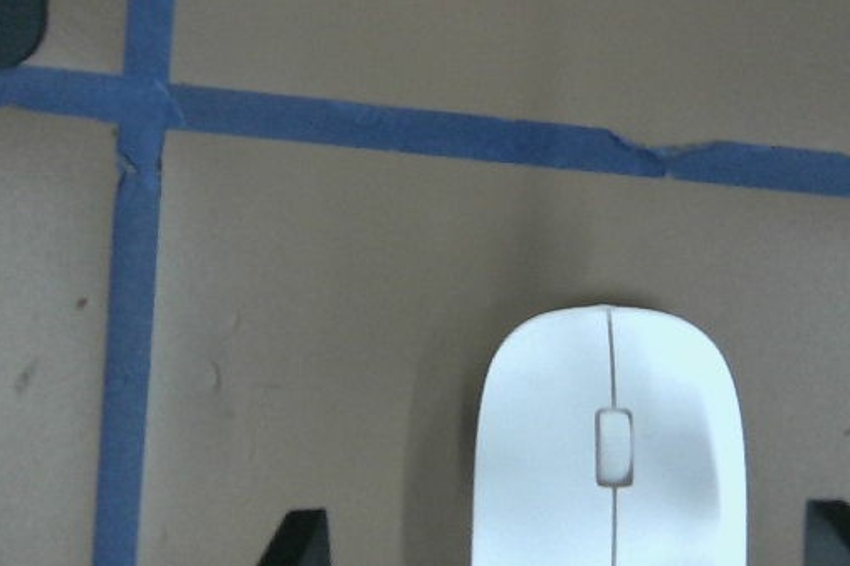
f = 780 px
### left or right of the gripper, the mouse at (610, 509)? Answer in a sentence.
Relative to my fingers, the mouse at (610, 509) is on my right.

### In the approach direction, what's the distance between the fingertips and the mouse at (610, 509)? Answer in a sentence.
Along where the gripper points, the separation between its tips and the mouse at (610, 509) is 0.5 centimetres.

